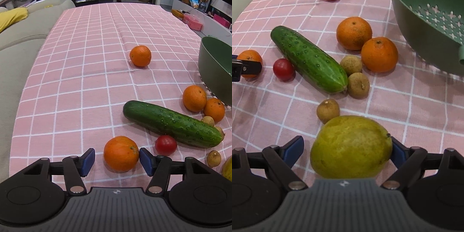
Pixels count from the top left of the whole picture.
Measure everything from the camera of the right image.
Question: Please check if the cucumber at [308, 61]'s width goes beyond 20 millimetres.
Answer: yes

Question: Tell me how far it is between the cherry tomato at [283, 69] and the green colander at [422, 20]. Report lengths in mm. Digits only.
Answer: 169

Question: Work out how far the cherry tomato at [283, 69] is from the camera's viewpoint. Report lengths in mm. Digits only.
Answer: 195

